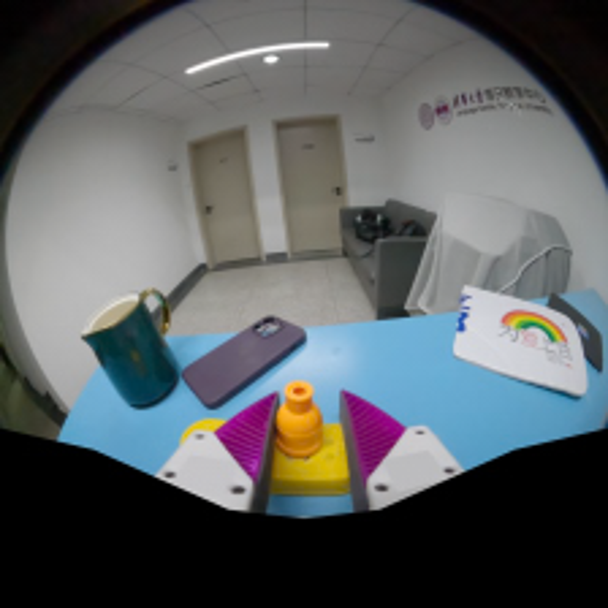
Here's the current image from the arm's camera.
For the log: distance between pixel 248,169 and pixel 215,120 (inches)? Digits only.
39.1
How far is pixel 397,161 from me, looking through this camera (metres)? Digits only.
2.443
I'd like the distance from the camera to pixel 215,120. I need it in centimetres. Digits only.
244.4
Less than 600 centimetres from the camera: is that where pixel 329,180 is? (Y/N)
Y
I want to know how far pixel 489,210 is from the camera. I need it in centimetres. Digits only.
62.9
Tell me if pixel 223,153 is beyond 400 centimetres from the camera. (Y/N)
N
